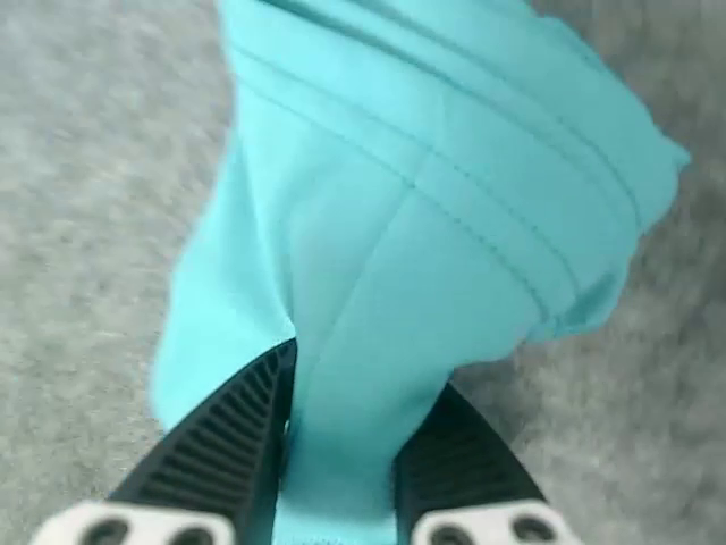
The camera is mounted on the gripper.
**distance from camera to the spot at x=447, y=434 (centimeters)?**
The depth is 9.7 centimeters.

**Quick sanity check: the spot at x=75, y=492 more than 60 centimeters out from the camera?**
No.

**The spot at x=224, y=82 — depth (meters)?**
The spot at x=224, y=82 sits about 0.185 meters away.

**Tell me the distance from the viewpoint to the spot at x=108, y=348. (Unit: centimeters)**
Somewhere near 22.4 centimeters.

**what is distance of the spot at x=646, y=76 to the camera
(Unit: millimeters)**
It's roughly 147 millimeters from the lens.

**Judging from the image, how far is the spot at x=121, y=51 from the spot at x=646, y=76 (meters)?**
~0.179 meters

